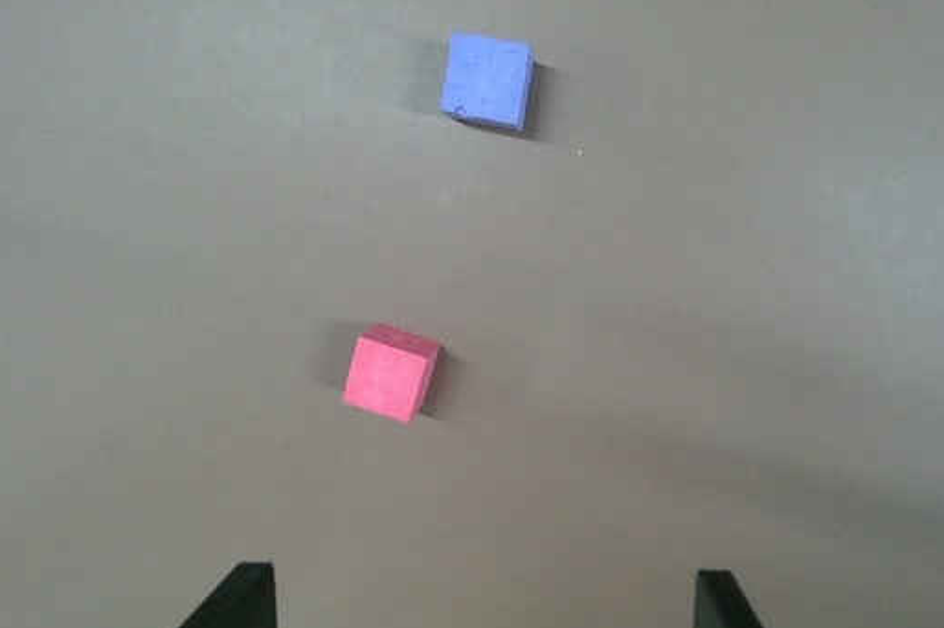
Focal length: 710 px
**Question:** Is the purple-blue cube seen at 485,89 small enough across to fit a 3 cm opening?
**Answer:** No.

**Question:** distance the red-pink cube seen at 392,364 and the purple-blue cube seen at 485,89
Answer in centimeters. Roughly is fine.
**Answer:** Roughly 23 cm.

